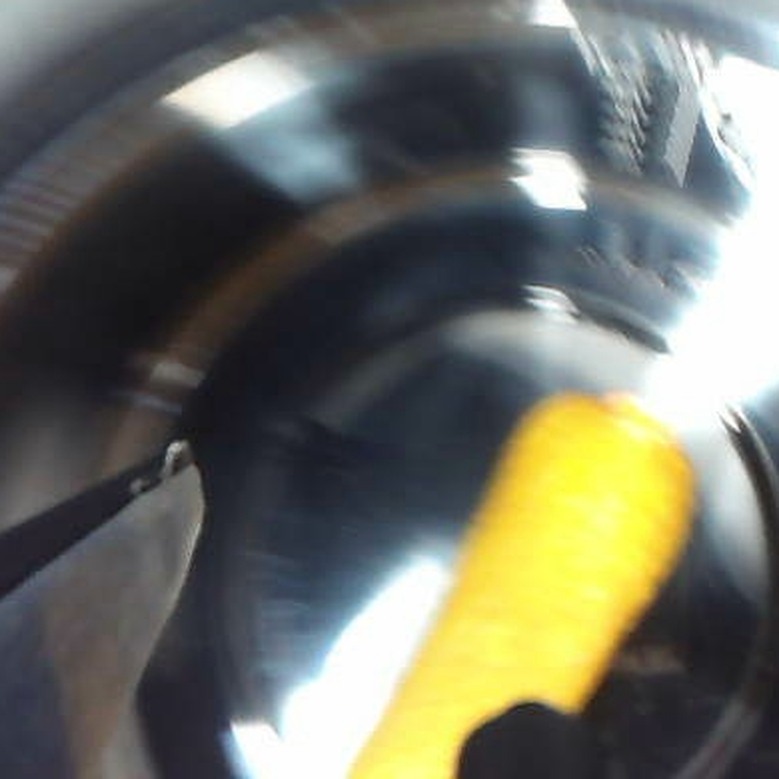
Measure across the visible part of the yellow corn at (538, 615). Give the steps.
Physical size ≈ 3.5 cm
Opposite edges: (454, 573), (615, 653)
Size in pixels = √((615 - 454)² + (653 - 573)²) = 180 px
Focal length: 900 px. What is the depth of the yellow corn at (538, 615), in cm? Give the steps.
Depth = focal length · physical size / size in pixels = 900 · 3.5 / 180 = 17.5 cm
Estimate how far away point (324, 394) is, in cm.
23.6
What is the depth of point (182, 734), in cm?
20.6
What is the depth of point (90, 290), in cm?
18.6
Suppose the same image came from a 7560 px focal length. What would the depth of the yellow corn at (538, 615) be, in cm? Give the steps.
Depth = focal length · physical size / size in pixels = 7560 · 3.5 / 180 = 147.0 cm
